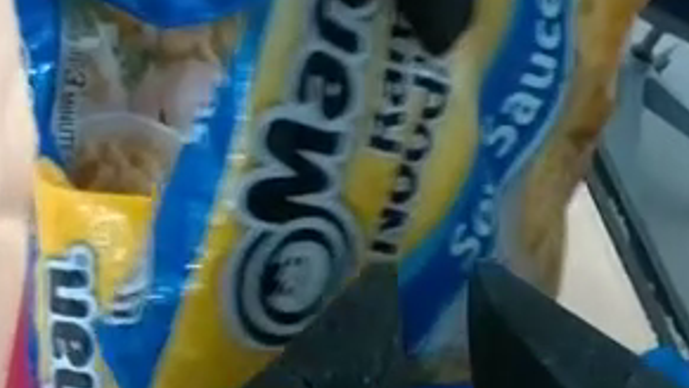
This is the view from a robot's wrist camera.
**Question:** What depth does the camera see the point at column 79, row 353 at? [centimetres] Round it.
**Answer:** around 14 cm

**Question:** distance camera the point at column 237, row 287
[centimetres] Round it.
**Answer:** around 10 cm

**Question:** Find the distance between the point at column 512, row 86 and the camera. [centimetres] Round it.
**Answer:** around 13 cm

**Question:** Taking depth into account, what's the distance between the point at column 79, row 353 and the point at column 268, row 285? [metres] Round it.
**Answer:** around 0.06 m

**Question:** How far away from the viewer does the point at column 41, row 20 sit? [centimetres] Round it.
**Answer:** around 16 cm

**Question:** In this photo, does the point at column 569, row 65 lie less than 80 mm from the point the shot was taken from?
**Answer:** no

